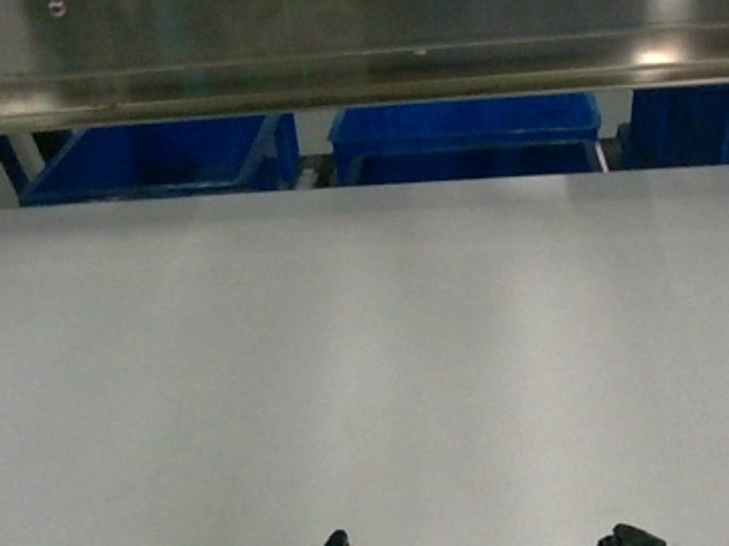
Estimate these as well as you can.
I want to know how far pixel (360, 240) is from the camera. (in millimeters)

533 millimeters

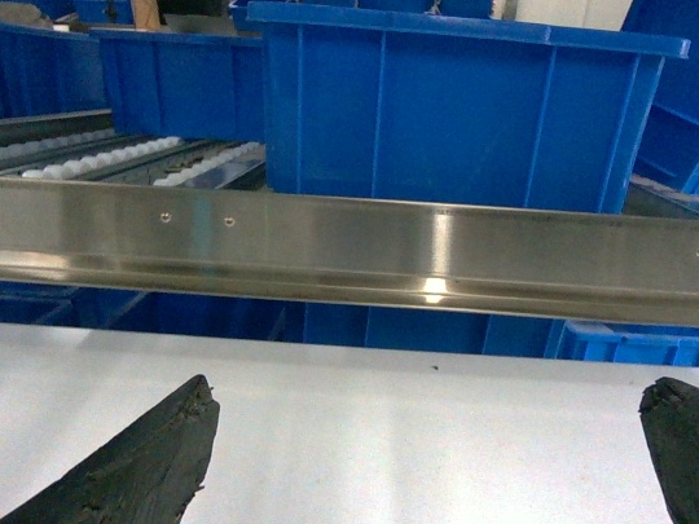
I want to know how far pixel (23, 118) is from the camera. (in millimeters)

921 millimeters

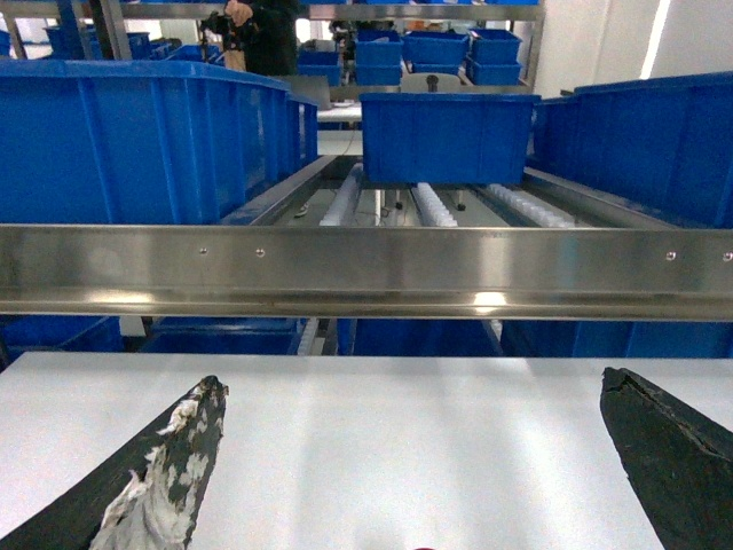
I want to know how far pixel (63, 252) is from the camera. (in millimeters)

446 millimeters

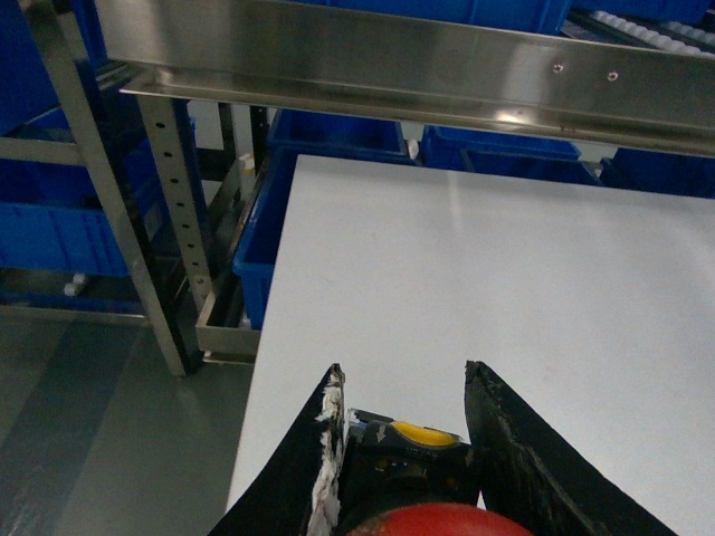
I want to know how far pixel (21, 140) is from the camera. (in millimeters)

607 millimeters

